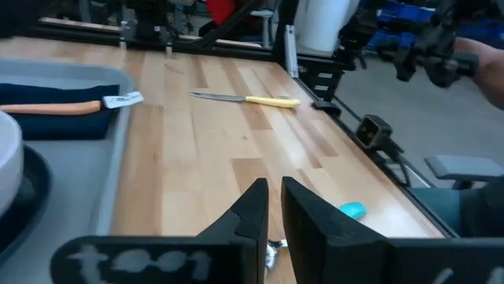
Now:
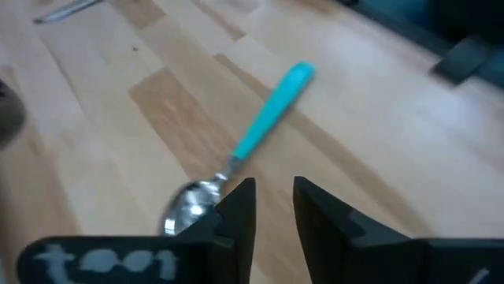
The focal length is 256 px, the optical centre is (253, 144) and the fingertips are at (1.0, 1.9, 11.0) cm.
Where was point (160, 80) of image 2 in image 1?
[255, 164]
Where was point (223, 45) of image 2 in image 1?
[304, 165]
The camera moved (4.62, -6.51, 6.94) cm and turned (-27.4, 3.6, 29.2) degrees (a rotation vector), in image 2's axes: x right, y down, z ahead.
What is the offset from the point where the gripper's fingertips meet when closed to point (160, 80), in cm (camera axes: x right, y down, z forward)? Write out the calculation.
Same point in image 1: (255, 164)
Lens distortion: small
Corrected for the turn = (255, 164) rotated by (27.4, -3.6, -29.2) degrees = (216, 42)
Parallax in x = 216 - 160 = 56 px
Pixels from centre = 216 - 253 = -37 px
Depth = (focal length * move right - pixels from centre * move ahead) / parallax = (256 * 4.62 - (-37) * 6.94) / 56 = (1182.72 - (-256.78)) / 56 = 1439.5 / 56 = 25.7 cm
Right of the camera = (x - centre x) * depth / focal length = (160 - 253) * 25.7 / 256 = -9.3 cm
Down from the camera = (y - centre y) * depth / focal length = (80 - 144) * 25.7 / 256 = -6.4 cm
From the fingertips = (right, down, depth) - fingertips = (-9.3, -6.4, 25.7) - (1.0, 1.9, 11.0) = (-10.3, -8.3, 14.7) cm
Between the fingers? no
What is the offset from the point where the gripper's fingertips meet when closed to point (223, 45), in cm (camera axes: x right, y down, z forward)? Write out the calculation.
Same point in image 1: (304, 165)
Lens distortion: small
Corrected for the turn = (304, 165) rotated by (27.4, -3.6, -29.2) degrees = (263, 16)
Parallax in x = 263 - 223 = 40 px
Pixels from centre = 263 - 253 = 10 px
Depth = (focal length * move right - pixels from centre * move ahead) / parallax = (256 * 4.62 - 10 * 6.94) / 40 = (1182.72 - 69.4) / 40 = 1113.32 / 40 = 27.8 cm
Right of the camera = (x - centre x) * depth / focal length = (223 - 253) * 27.8 / 256 = -3.3 cm
Down from the camera = (y - centre y) * depth / focal length = (45 - 144) * 27.8 / 256 = -10.8 cm
From the fingertips = (right, down, depth) - fingertips = (-3.3, -10.8, 27.8) - (1.0, 1.9, 11.0) = (-4.3, -12.7, 16.8) cm
Between the fingers? no
